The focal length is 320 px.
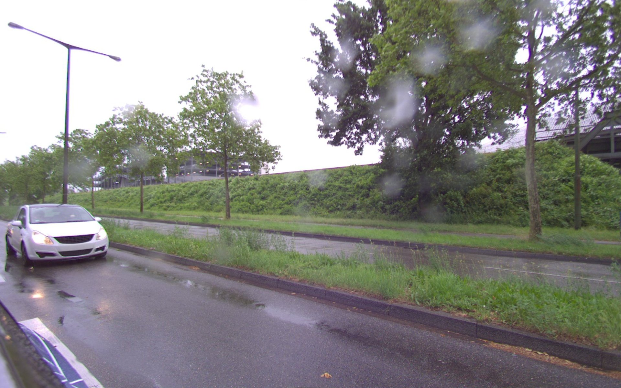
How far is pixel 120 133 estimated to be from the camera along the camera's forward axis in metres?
30.9

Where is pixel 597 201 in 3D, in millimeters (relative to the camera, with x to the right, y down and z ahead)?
(17137, 494, 18968)

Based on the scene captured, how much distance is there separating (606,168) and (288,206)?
26571 millimetres

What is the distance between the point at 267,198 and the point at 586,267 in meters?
33.4

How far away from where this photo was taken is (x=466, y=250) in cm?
1082

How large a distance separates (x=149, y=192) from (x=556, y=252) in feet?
244

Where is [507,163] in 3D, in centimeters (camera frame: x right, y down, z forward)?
(1584, -228, 2531)

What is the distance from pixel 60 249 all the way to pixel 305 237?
32.1 feet

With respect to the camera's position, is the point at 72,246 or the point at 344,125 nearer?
the point at 72,246

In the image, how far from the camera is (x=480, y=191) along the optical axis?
2412 centimetres

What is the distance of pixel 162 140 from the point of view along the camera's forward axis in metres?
36.6

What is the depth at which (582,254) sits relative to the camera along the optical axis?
914cm

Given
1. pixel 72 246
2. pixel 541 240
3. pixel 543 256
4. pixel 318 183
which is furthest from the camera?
pixel 318 183

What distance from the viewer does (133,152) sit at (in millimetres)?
30157

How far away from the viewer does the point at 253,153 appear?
22.8 meters

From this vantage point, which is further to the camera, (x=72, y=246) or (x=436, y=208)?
(x=436, y=208)

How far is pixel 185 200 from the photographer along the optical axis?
54.5m

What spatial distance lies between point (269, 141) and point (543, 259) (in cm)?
1886

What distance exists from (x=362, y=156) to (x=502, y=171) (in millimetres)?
11491

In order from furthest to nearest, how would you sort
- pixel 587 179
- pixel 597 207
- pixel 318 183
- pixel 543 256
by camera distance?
1. pixel 318 183
2. pixel 587 179
3. pixel 597 207
4. pixel 543 256

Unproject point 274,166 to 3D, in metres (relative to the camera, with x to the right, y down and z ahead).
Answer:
(-2.44, -2.02, 24.98)

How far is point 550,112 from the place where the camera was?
42.1ft

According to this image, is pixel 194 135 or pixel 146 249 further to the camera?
pixel 194 135
